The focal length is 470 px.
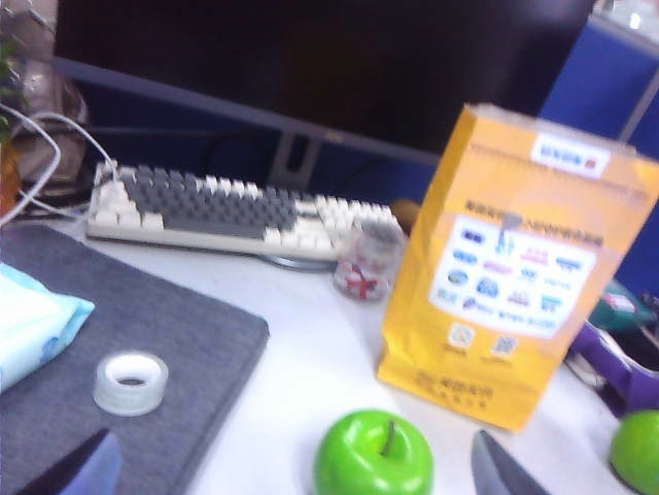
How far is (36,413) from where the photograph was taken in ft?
0.948

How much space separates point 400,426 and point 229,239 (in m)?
0.332

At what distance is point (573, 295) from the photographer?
394 millimetres

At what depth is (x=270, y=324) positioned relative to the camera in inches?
19.35

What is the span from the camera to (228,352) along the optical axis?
0.398 metres

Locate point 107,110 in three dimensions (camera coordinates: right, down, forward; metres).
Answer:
(-0.304, -0.182, 0.620)

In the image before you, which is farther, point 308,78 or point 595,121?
point 595,121

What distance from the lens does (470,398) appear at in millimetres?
454

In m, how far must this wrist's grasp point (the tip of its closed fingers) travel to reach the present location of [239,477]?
0.268

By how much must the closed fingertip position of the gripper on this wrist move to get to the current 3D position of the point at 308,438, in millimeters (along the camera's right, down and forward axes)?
(-15, 114, 280)

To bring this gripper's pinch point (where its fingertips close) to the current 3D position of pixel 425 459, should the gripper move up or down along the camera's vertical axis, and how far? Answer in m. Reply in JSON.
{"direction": "down", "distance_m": 0.099}

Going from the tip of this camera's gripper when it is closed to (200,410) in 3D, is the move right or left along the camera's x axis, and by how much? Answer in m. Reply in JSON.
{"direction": "left", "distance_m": 0.089}

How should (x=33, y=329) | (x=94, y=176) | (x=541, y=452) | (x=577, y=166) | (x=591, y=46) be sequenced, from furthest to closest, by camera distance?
(x=591, y=46) → (x=94, y=176) → (x=541, y=452) → (x=577, y=166) → (x=33, y=329)

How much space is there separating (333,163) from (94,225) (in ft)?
1.254

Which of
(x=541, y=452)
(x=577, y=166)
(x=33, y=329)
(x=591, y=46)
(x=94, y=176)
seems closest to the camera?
(x=33, y=329)

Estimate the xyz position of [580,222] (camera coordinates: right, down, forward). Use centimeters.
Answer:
(19.0, -2.1, 37.0)

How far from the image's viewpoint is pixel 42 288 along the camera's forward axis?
1.126 feet

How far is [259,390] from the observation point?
0.404 meters

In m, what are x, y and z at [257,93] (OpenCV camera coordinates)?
(-0.093, -0.179, 0.540)

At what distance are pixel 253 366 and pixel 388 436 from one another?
145mm

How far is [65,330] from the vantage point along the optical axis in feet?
1.073

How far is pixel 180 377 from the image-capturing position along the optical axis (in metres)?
0.355

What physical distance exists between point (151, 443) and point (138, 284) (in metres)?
0.177

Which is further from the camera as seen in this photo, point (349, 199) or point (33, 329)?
point (349, 199)

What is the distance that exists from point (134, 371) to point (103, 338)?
5.3 cm

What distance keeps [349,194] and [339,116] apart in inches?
9.04

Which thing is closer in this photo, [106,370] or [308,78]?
[106,370]
